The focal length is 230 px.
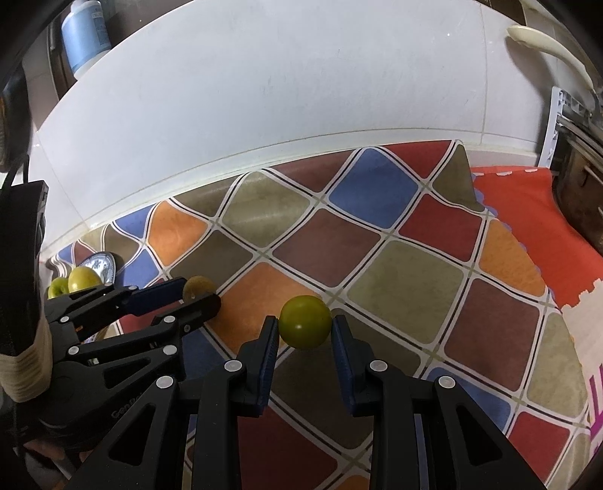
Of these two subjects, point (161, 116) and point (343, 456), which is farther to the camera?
point (161, 116)

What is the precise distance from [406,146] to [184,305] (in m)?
0.232

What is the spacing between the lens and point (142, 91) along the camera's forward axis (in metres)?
0.144

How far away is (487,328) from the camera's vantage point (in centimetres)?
11.5

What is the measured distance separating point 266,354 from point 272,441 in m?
0.065

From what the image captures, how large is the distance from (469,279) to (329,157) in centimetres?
15.8

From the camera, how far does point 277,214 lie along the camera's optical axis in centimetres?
21.9

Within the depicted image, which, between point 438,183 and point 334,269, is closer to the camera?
point 334,269

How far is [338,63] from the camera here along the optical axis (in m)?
0.154

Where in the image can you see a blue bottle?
(84, 35)

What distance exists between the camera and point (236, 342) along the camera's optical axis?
0.146m

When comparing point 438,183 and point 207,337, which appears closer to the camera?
point 207,337

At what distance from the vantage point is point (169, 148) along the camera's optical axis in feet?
0.657

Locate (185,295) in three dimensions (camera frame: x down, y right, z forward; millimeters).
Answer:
(27, -88, 153)

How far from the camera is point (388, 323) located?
13.6 cm

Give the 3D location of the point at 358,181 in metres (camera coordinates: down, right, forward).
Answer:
(-0.072, 0.050, 0.204)

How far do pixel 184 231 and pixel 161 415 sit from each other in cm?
21.8

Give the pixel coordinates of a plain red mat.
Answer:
(534, 225)

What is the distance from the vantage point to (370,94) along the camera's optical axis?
0.582 ft
